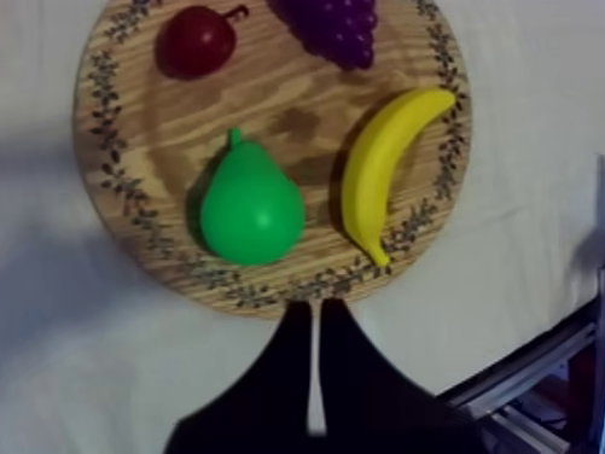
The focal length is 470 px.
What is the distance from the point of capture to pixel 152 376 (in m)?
0.34

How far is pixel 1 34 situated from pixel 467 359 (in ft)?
1.66

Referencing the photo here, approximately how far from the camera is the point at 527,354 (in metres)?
0.47

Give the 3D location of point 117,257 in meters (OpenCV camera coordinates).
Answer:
(-0.138, 0.023, 0.329)

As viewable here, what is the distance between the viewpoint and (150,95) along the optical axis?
12.61 inches

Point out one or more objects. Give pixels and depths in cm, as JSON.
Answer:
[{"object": "board", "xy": [97, 132], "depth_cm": 30.8}, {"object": "pear", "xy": [251, 211], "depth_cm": 30.0}]

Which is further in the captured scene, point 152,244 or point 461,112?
point 461,112

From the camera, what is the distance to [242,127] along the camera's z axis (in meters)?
0.35

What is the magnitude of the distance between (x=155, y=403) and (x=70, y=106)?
239mm

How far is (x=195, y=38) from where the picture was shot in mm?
288

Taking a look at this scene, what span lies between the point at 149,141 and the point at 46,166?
8.1 cm

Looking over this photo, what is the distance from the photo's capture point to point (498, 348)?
0.44 metres

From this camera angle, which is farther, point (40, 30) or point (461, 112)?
point (461, 112)

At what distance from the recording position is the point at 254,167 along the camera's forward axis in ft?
1.02

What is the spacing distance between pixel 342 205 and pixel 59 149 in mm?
220

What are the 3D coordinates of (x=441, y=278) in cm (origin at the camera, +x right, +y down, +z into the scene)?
(12.7, 4.7, 41.3)

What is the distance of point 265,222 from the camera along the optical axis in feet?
0.99
